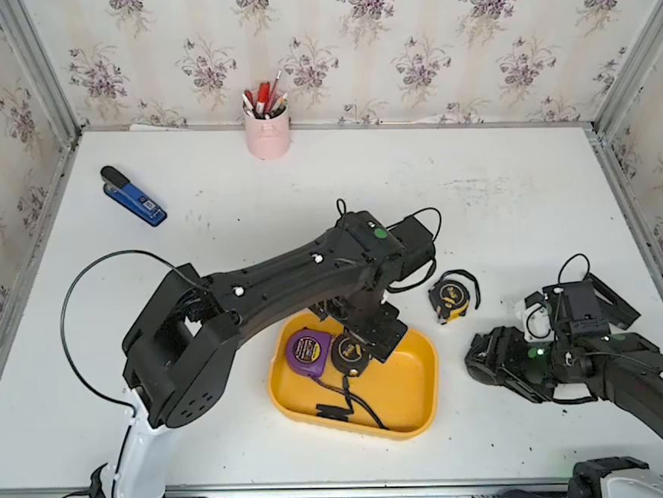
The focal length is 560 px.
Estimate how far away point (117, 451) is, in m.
0.572
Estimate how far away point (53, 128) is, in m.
1.210
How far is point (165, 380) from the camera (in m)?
0.503
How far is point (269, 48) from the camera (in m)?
1.125
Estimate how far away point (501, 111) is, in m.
1.254
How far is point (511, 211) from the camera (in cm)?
109.4
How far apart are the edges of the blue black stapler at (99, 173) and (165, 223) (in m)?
0.164
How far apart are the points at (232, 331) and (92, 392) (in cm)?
13.2
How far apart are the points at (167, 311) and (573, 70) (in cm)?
100.8
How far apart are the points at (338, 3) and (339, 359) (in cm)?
63.9
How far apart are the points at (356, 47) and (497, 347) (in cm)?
62.9
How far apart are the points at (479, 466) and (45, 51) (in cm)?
105.8
